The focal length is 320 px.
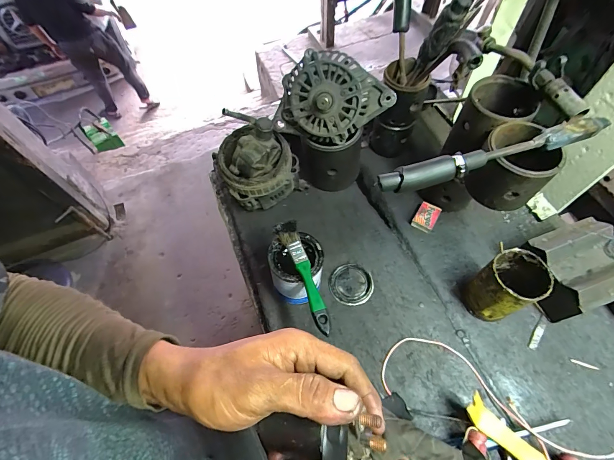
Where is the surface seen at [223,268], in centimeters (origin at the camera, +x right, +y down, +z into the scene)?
(-39.7, 18.5, 152.7)

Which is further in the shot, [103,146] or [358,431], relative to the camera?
[103,146]

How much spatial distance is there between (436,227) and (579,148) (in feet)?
1.117

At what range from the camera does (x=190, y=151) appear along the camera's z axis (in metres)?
2.306

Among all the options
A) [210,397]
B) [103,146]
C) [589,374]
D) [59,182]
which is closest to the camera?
[210,397]

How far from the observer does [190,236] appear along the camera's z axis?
1634mm

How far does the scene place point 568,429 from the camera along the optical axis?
1.448 ft

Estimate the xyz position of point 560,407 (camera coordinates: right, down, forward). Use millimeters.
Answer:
(358, 251, 451)

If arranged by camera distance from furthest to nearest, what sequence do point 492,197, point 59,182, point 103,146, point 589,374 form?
point 103,146 > point 59,182 > point 589,374 > point 492,197

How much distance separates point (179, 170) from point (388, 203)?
5.112 ft

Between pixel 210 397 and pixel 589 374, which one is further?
pixel 589 374

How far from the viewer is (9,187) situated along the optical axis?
125.6 centimetres

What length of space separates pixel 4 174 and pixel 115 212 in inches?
23.29

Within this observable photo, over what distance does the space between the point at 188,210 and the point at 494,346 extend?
5.171 feet

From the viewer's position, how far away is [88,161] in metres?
2.256

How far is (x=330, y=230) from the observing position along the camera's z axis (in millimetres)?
628

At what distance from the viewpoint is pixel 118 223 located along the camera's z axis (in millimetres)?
1670

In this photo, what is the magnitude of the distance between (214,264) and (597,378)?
1.379 meters

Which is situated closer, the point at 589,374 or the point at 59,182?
the point at 589,374

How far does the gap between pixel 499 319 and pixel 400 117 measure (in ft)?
1.288

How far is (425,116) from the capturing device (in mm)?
747

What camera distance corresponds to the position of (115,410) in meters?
0.271

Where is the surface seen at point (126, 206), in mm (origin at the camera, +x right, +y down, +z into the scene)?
(-979, -126, 1730)
